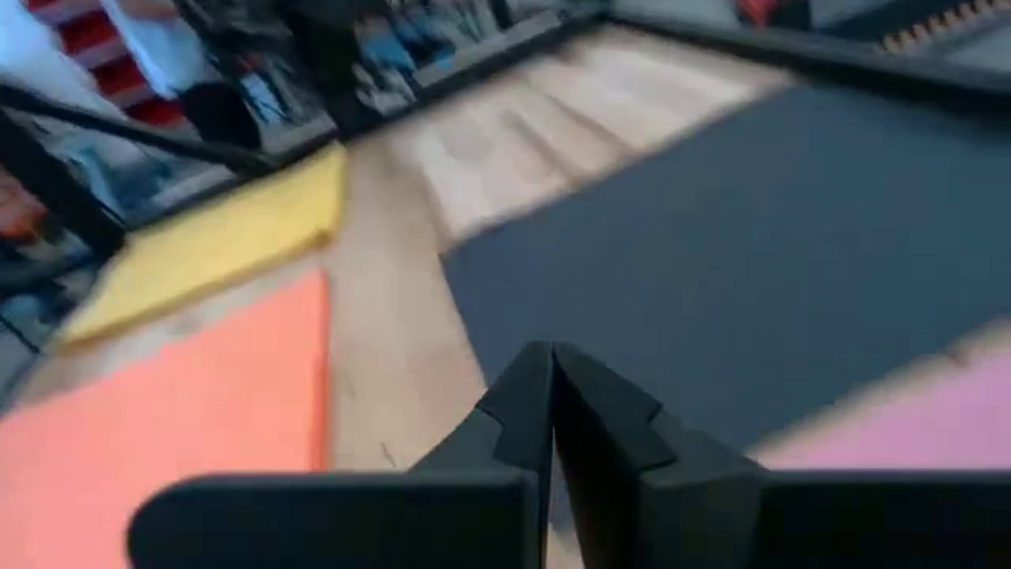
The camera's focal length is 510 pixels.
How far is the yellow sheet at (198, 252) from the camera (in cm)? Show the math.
Actual size ~ 30.8 cm
Edge pixels: (89, 301), (344, 187)
Size in pixels = sqrt((344 - 89)**2 + (301 - 187)**2) = 279 px
Depth = focal length * actual size / size in pixels = 510 * 30.8 / 279 = 56.3 cm
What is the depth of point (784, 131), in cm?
34.8
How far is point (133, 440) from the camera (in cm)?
33.6
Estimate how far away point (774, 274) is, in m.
0.256
